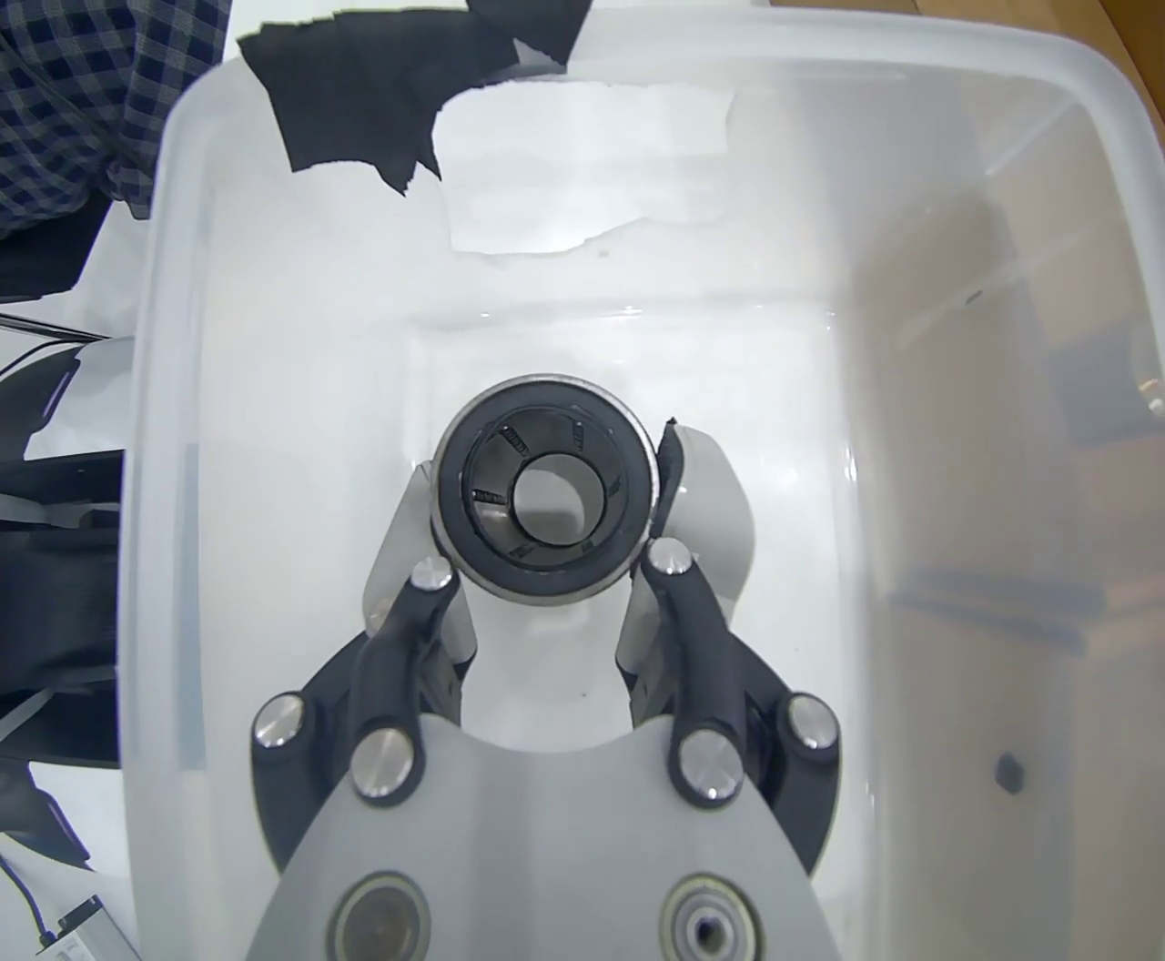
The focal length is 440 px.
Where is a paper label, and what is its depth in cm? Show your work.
Location: (582, 174)
Opposite edges: (439, 169), (723, 162)
Span in pixels = √((723 - 439)² + (169 - 162)²) = 284 px
True span ≈ 7.0 cm
Depth = focal length · true span / span in pixels = 440 · 7.0 / 284 = 10.8 cm
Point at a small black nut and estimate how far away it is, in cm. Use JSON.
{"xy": [1007, 770], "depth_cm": 10.2}
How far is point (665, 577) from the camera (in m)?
0.084
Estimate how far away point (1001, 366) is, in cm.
10.4
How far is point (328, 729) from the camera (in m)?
0.069
